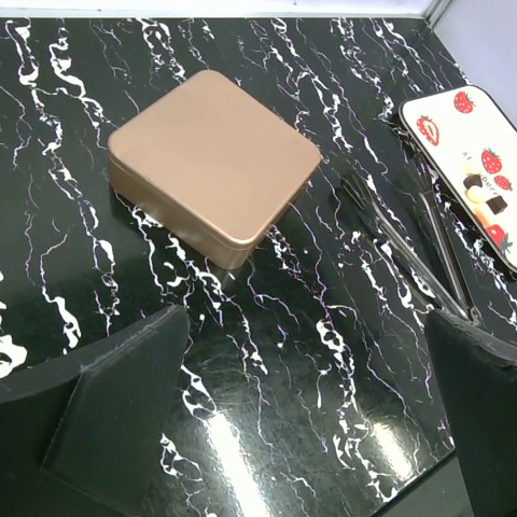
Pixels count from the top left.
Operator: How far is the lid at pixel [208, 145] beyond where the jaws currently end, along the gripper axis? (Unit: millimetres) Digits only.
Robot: 312
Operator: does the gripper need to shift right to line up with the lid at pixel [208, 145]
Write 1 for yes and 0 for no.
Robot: 0
